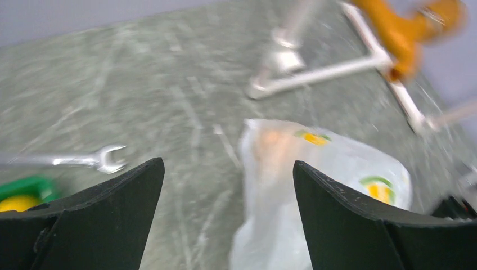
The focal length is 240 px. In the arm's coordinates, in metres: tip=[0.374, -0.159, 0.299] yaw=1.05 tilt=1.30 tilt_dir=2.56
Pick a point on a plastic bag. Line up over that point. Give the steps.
Plastic bag: pixel (335, 154)
Going straight down, the gripper lands at: (195, 211)
Gap right in the picture ≈ 0.192 m
Gap up in the picture ≈ 0.077 m
Picture right, in the arm's axes = (cos(yaw), sin(yaw)) = (cos(1.05), sin(1.05)) = (0.498, 0.867)
Picture up, in the arm's axes = (-sin(yaw), cos(yaw)) = (-0.867, 0.498)
Move = gap right × picture right + gap up × picture up = 0.192 × (0.498, 0.867) + 0.077 × (-0.867, 0.498) = (0.029, 0.205) m
Goal = tip + move = (0.374, -0.159) + (0.029, 0.205) = (0.403, 0.046) m
Distance to move = √(0.029² + 0.205²) = 0.207 m
Lined up before the move (within 0.02 m)? 0.207 ≥ 0.02, so no
